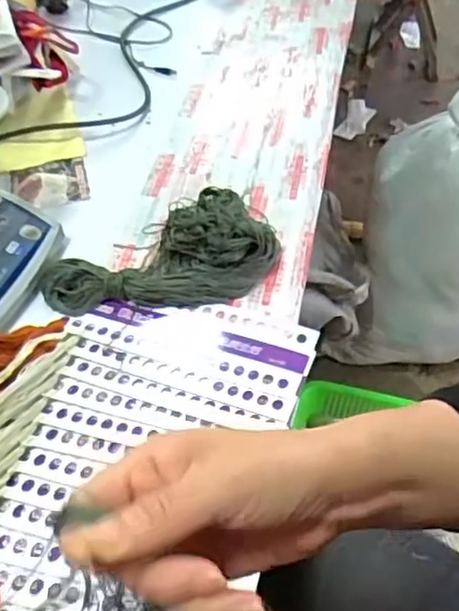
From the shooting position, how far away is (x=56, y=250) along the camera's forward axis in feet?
2.248

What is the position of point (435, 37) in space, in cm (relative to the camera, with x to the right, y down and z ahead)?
(75.4, -97.7, 240.2)

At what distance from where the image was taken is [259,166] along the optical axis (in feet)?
2.567

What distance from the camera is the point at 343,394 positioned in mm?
1185

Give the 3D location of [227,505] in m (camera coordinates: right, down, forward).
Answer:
(-0.001, 0.078, 0.251)

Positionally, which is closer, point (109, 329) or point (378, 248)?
point (109, 329)

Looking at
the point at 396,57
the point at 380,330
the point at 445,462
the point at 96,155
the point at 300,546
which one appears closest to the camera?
the point at 300,546

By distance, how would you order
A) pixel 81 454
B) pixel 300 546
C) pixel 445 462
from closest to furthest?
pixel 300 546 → pixel 445 462 → pixel 81 454

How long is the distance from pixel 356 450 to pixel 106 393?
12.29 inches

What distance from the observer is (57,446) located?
1.716 feet

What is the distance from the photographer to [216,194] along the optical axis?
0.713m

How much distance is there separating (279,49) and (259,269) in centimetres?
49.1

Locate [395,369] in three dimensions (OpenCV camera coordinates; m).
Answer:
(0.347, 0.134, 1.346)

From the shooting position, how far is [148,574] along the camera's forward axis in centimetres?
24.0

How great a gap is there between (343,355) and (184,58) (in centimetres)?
67.5

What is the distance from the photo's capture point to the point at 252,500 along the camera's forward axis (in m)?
0.255

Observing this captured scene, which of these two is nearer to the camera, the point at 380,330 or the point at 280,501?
the point at 280,501

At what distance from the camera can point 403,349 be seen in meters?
1.292

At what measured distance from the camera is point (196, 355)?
0.579m

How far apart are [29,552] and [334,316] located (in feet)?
2.757

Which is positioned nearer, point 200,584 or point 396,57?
point 200,584

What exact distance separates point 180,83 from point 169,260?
0.355 meters

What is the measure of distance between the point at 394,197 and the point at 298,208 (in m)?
0.525
